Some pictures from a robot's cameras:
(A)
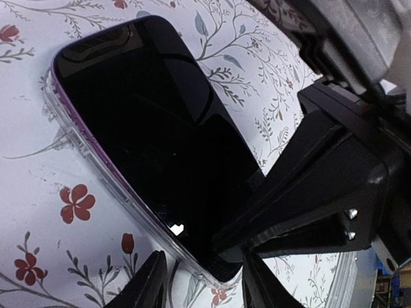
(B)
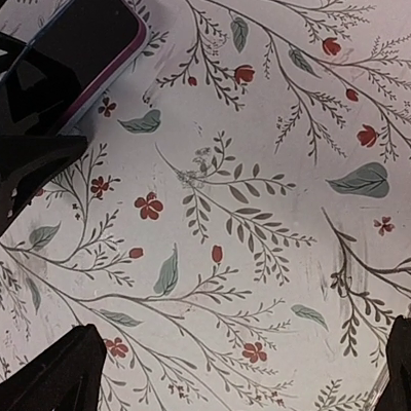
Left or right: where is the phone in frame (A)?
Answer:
Left
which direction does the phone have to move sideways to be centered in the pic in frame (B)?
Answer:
Right
